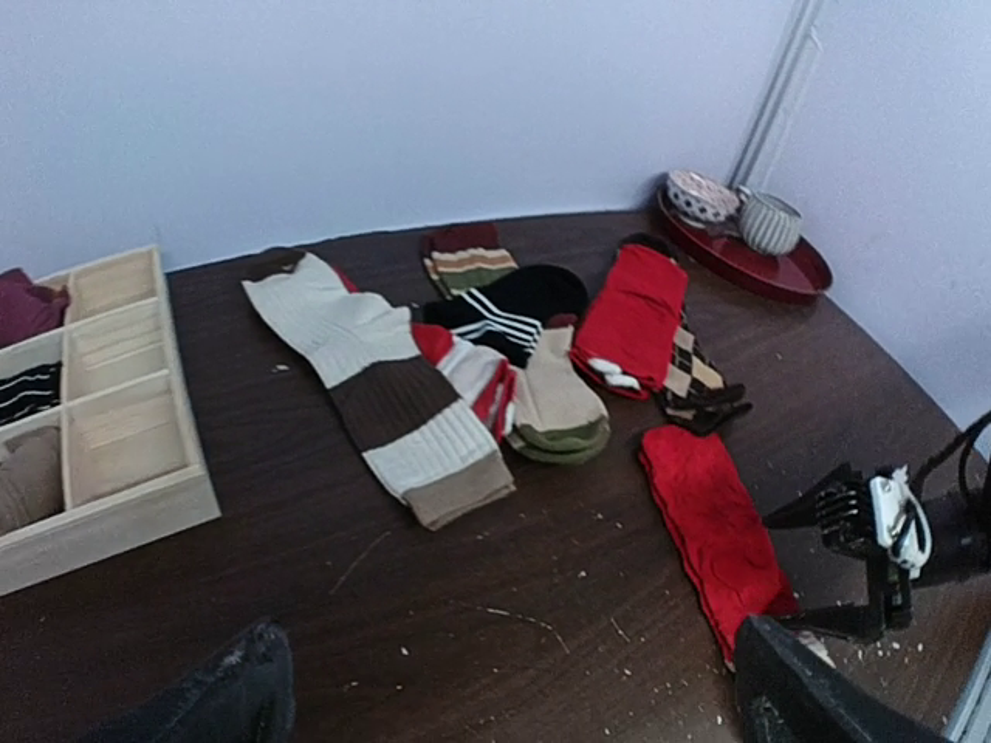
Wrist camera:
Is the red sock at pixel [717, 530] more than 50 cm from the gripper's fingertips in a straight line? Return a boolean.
false

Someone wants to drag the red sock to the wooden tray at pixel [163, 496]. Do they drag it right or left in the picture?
left

